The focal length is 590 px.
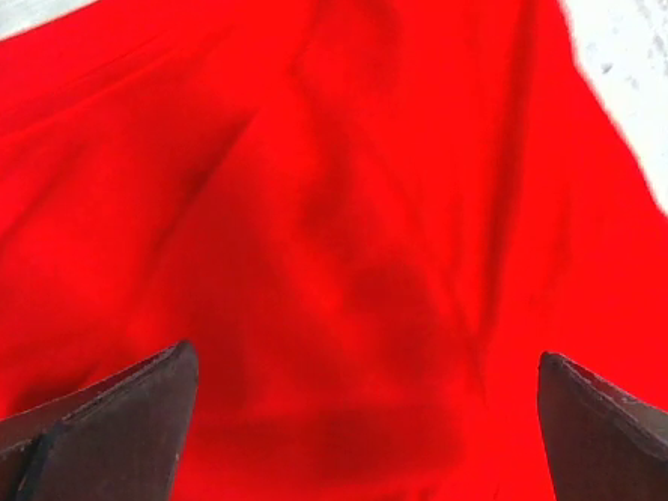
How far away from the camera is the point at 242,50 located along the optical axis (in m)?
0.187

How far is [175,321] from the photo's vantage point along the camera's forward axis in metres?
0.204

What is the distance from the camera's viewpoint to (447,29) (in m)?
0.195

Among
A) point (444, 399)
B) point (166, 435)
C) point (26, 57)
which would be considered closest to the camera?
point (166, 435)

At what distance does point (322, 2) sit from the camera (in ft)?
0.613

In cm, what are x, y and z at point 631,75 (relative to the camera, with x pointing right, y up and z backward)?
(11.1, 6.5, -21.5)

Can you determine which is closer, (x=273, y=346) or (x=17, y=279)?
(x=17, y=279)

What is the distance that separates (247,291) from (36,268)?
65 millimetres

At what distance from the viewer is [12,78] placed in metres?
0.178

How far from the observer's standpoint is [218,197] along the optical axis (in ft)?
0.641

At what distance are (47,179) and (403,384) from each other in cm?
13.8

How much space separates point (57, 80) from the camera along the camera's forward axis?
180 millimetres

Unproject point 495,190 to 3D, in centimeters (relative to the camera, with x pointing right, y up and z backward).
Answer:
(6.0, 2.2, -21.5)

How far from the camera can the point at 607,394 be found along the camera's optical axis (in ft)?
0.342

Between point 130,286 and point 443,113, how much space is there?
119 mm

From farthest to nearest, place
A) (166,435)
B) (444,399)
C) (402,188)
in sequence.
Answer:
(444,399) → (402,188) → (166,435)

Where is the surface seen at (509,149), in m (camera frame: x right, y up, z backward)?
(0.064, 0.037, -0.212)

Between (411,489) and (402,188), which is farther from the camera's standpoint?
(411,489)

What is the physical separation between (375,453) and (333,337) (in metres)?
0.052

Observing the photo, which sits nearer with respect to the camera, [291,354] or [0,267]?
[0,267]

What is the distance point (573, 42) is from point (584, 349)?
122 millimetres

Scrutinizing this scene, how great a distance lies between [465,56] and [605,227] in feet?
0.290

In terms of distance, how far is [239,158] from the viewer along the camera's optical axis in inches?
7.64
